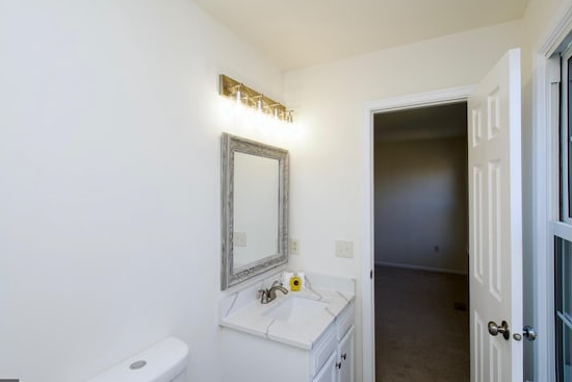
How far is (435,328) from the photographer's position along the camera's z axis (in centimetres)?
330

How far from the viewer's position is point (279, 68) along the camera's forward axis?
2.25 metres

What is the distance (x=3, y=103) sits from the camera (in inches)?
32.2

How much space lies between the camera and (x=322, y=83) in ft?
7.19

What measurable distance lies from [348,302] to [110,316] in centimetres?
140

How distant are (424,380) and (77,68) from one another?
3.02m

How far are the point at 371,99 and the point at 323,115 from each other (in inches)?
14.3

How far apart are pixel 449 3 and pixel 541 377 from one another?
1.82 meters

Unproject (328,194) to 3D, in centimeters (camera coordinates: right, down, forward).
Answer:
(32, 2, 218)

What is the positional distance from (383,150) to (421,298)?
3.04 m

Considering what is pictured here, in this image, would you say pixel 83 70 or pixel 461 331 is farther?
pixel 461 331

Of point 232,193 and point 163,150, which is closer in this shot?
point 163,150

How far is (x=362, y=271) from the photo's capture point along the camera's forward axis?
2.06m

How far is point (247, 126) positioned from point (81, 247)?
1.17 m

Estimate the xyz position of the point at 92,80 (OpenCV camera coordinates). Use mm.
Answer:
(-721, -411, 1033)

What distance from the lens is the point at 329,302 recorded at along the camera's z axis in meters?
1.93

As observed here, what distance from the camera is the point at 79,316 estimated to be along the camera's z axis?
3.30 feet

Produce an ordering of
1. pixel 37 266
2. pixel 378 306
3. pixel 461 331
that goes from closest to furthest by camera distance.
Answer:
pixel 37 266
pixel 461 331
pixel 378 306

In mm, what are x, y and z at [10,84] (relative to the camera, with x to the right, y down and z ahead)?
(-829, -321, 833)

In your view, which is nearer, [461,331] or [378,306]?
[461,331]

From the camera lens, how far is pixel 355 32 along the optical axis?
1.76m

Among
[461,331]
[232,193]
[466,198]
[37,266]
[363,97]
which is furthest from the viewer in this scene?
[466,198]

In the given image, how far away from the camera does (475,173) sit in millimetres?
1591
